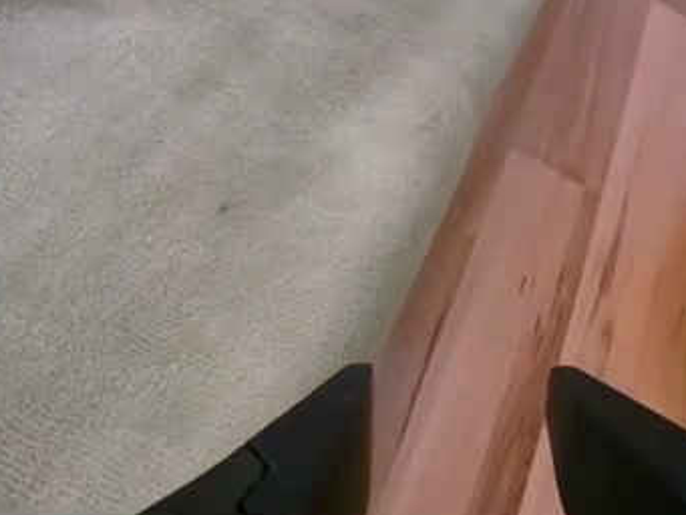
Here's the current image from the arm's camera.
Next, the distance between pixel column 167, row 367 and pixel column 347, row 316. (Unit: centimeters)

In the real scene, pixel column 167, row 367 and pixel column 347, row 316 are separated by 5.6 centimeters, point to point.

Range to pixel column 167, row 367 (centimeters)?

The camera is separated from pixel column 167, row 367 by 18.9 centimeters.

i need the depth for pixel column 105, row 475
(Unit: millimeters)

From the lens, pixel column 105, row 475 is about 172 millimeters away.

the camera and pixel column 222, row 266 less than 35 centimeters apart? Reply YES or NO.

YES

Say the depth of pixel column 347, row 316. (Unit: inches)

From the lens, pixel column 347, row 316 is about 8.2 inches away.

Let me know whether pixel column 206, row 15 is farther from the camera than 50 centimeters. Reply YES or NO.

NO

